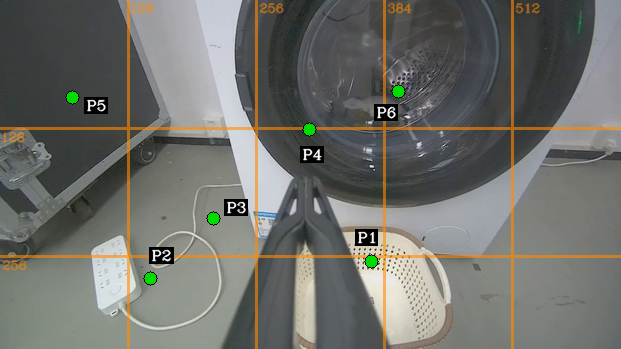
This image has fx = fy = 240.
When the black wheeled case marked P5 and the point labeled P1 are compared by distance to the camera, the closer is the point labeled P1.
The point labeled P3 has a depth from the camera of 32 inches.
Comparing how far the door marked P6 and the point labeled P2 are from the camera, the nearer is the door marked P6.
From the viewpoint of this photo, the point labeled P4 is 18 inches away.
